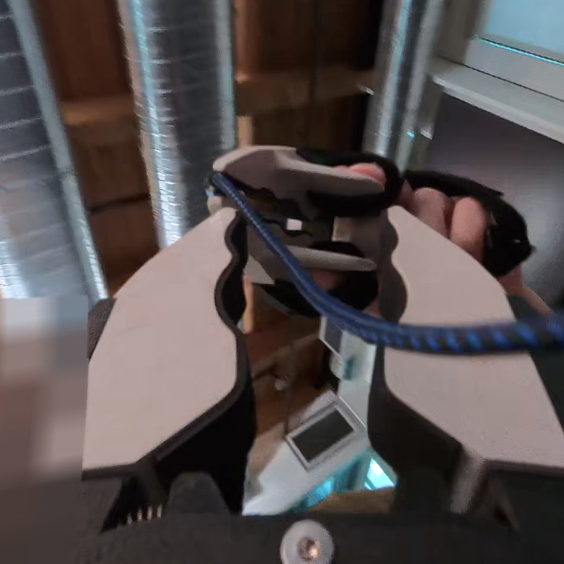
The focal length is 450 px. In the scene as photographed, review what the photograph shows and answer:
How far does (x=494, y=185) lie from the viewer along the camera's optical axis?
143.5 cm

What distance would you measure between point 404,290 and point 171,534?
0.060m

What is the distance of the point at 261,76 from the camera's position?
2.736 meters

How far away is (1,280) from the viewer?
210.0cm

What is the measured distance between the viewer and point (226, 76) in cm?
194.3

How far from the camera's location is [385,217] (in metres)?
0.119

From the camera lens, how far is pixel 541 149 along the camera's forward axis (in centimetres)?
125.6

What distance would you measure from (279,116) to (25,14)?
73.29 inches

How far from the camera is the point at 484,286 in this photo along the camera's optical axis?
0.306ft

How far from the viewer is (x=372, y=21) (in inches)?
116.88

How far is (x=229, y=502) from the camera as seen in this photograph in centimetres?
36.0

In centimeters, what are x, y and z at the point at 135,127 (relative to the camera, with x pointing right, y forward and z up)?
(-75.9, 235.7, 82.2)

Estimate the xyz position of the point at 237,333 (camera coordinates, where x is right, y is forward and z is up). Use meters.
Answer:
(-0.008, 0.087, -0.009)

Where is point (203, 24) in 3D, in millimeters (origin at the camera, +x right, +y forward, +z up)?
(-311, 1749, 1047)
